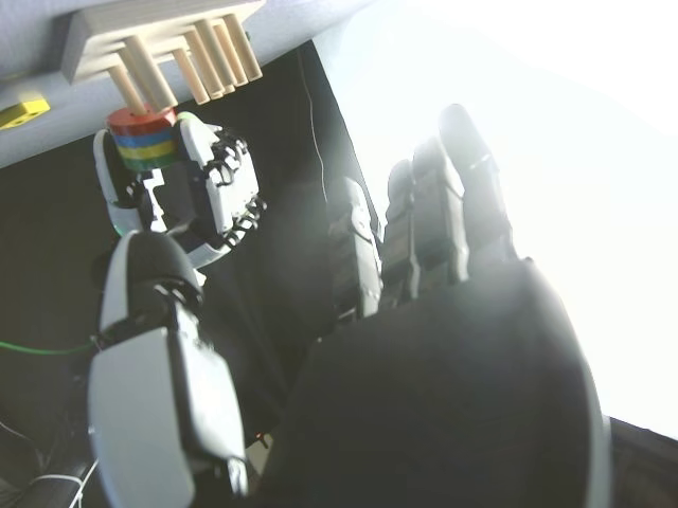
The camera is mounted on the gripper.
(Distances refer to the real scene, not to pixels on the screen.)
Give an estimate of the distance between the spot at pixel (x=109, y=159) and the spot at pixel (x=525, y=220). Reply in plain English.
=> Around 56 cm.
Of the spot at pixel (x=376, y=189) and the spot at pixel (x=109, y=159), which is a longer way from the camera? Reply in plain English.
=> The spot at pixel (x=376, y=189) sits farther back.
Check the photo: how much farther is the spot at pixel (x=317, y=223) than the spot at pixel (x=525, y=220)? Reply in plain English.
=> It's 30 cm deeper.
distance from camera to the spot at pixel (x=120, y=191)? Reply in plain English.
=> Approximately 26 cm.
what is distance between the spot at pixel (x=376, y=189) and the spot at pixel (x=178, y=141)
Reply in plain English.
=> Looks like 61 cm.
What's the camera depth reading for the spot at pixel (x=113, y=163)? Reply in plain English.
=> The depth is 26 cm.
